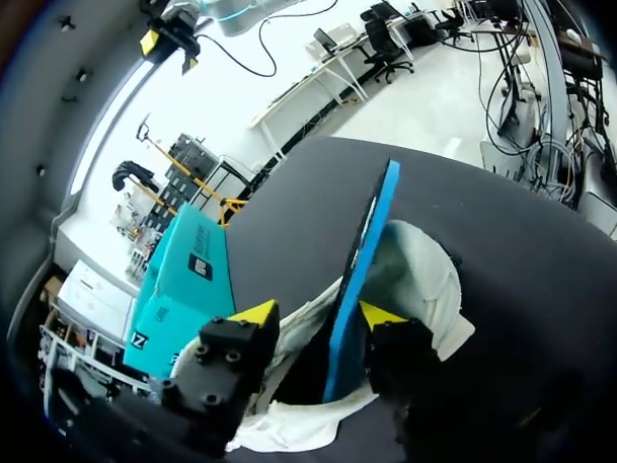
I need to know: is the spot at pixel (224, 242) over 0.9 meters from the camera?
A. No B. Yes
A
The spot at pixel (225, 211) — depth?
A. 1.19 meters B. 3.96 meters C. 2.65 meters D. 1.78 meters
C
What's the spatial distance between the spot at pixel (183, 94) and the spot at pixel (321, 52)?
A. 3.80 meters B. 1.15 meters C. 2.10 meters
C
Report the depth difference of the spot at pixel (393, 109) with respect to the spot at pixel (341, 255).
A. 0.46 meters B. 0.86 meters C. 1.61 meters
C
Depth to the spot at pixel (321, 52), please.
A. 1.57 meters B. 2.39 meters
B
